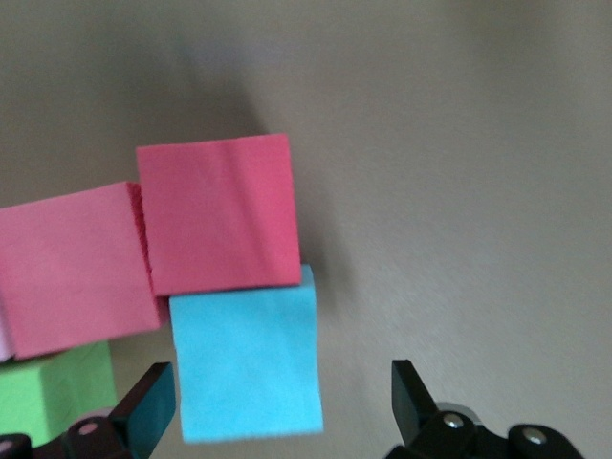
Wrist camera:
- Left of the end effector or right of it, where's the light blue foam cube @ column 248, row 363? Tell me briefly.
- Left!
